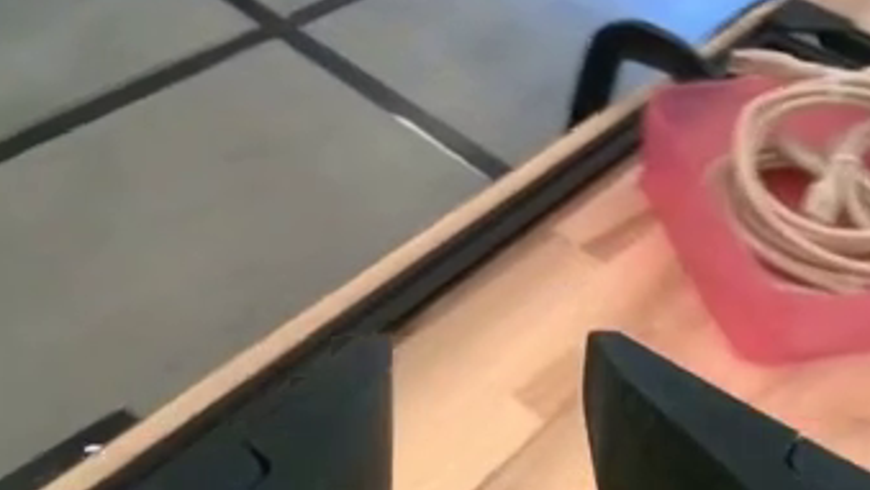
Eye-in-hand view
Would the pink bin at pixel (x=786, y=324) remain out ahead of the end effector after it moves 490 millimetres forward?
nope
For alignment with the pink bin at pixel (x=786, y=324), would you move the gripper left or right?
right
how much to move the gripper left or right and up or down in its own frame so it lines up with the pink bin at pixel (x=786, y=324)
right by 185 millimetres; down by 141 millimetres
